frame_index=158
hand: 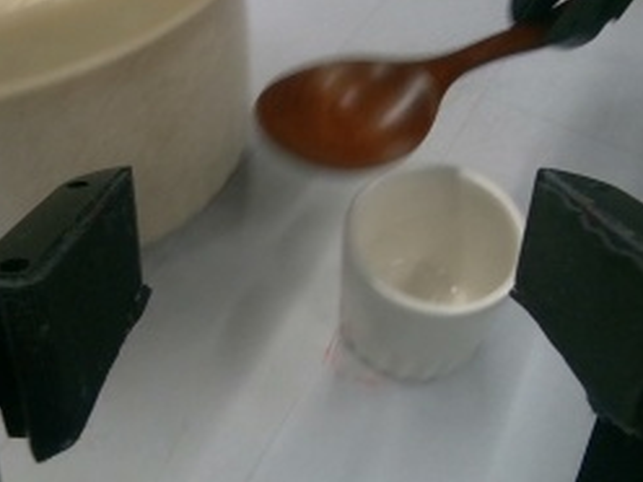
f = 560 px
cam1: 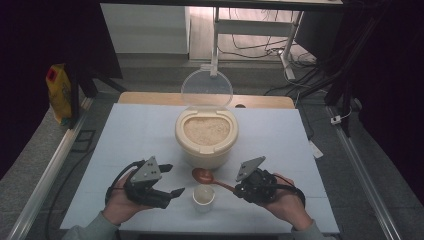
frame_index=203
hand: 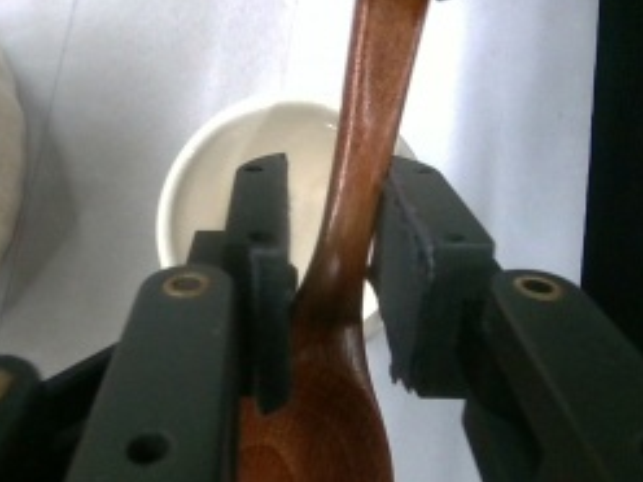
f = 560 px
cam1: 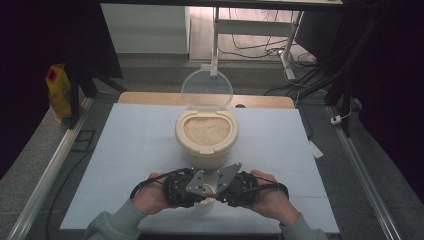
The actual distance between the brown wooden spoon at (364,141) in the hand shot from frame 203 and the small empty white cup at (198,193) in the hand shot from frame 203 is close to 5.3cm.
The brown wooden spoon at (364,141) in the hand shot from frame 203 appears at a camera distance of 9.9cm.
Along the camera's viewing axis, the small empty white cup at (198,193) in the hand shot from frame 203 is 13.6cm out.
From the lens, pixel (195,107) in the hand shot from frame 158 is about 21.3cm away.
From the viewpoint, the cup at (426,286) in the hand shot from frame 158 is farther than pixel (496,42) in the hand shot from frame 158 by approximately 4.3cm.
